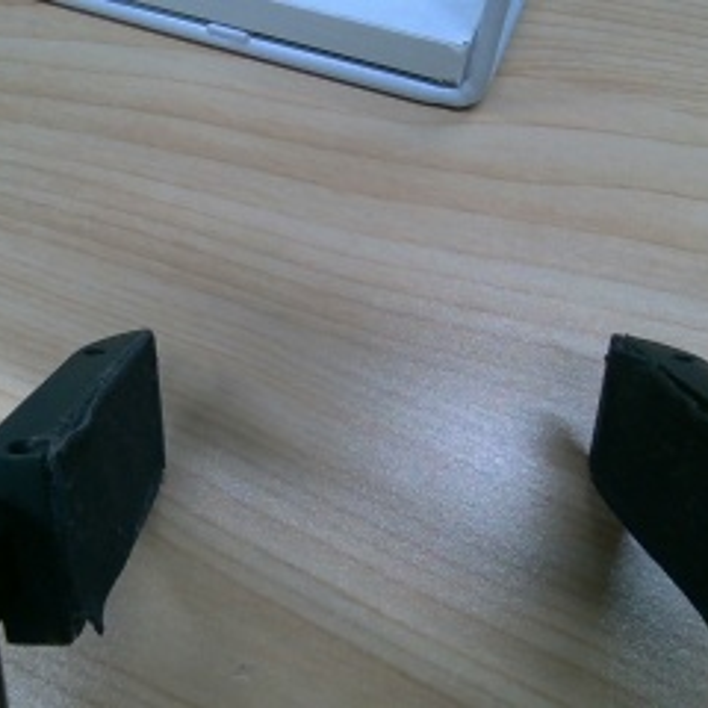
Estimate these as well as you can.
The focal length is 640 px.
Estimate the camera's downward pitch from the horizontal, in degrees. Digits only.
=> 62
